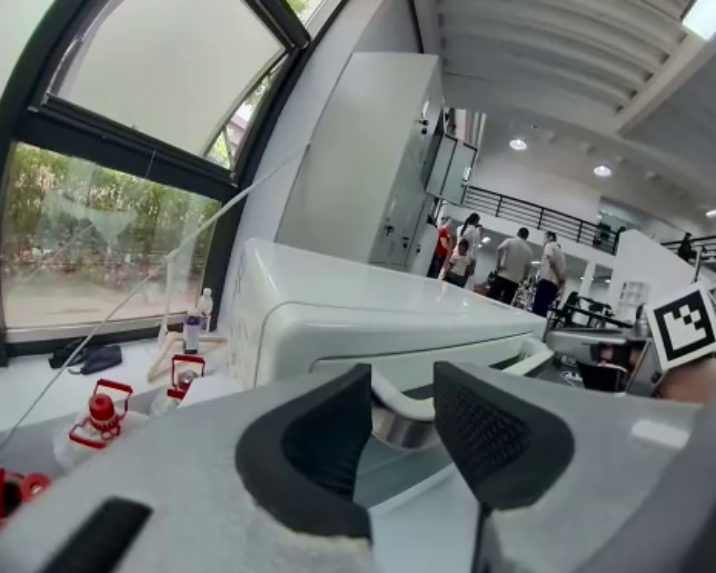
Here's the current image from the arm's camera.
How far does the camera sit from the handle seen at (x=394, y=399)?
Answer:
4.9 inches
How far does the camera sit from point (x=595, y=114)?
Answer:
41.4 inches
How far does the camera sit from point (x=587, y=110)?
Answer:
42.4 inches
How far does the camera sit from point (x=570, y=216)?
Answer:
175.6 inches
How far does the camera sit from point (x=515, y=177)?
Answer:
196.4 inches
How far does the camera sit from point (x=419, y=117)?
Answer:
27.9 inches
